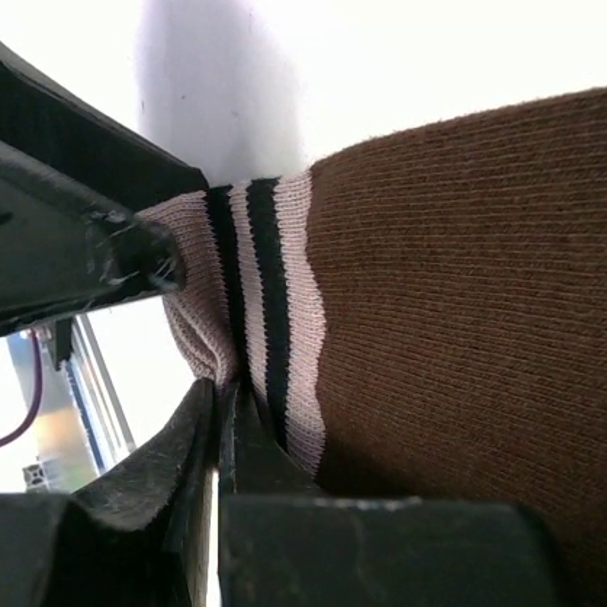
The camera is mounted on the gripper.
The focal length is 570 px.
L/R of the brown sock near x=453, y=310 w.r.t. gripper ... right
